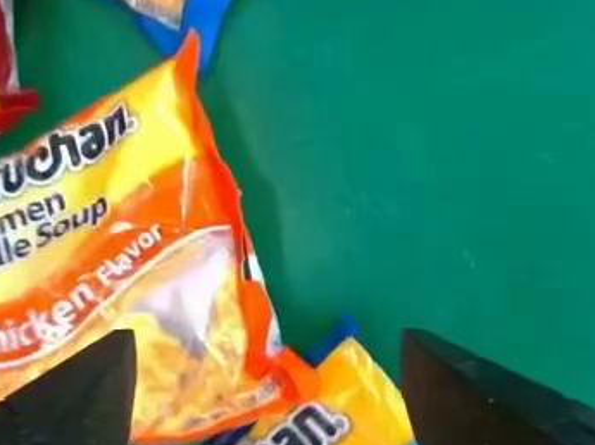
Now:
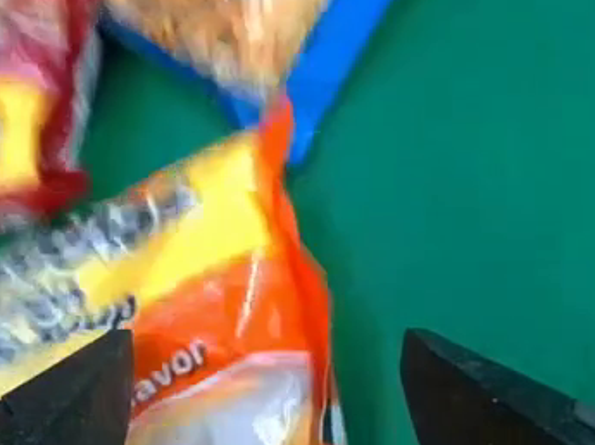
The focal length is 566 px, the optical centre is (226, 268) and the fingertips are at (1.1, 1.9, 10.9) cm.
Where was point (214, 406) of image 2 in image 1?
[174, 269]
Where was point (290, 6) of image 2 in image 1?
out of view
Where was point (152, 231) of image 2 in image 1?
[106, 147]
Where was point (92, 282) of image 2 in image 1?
[67, 189]
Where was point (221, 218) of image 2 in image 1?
[157, 134]
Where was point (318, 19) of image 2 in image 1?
out of view
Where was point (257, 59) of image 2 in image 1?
out of view
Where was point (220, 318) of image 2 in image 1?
[168, 208]
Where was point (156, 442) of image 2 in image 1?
[142, 294]
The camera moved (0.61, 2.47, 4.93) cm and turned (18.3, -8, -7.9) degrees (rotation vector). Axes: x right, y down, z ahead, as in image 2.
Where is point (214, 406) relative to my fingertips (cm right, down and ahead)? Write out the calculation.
Match in image 1: (174, 269)
Lens distortion: small
Corrected for the turn = (174, 269) rotated by (-18.3, 8, 7.9) degrees = (240, 454)
Parallax in y = 454 − 406 = 48 px
Pixels from centre = 454 − 268 = 186 px
Depth = (focal length × move down − pixels from centre × move ahead) ÷ parallax = (566 × 2.47 − 186 × 4.93) ÷ 48 = (1398.02 − 916.98) ÷ 48 = 481.04 ÷ 48 = 10.0 cm
Right of the camera = (x − centre x) × depth ÷ focal length = (214 − 226) × 10.0 ÷ 566 = -0.2 cm
Down from the camera = (y − centre y) × depth ÷ focal length = (406 − 268) × 10.0 ÷ 566 = 2.4 cm
Offset = (right, down, depth) − fingertips = (-0.2, 2.4, 10.0) − (1.1, 1.9, 10.9) = (-1.3, 0.5, -0.9) cm
Between the fingers? yes
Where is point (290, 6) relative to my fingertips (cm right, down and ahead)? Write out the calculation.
Match in image 1: out of view, so can't triangulate
Depth by eye ≈ 13.9 cm
Right of the camera = (x − centre x) × depth ÷ focal length = (290 − 226) × 13.9 ÷ 566 = 1.6 cm
Down from the camera = (y − centre y) × depth ÷ focal length = (6 − 268) × 13.9 ÷ 566 = -6.4 cm
Offset = (right, down, depth) − fingertips = (1.6, -6.4, 13.9) − (1.1, 1.9, 10.9) = (0.5, -8.3, 3.0) cm
Between the fingers? no
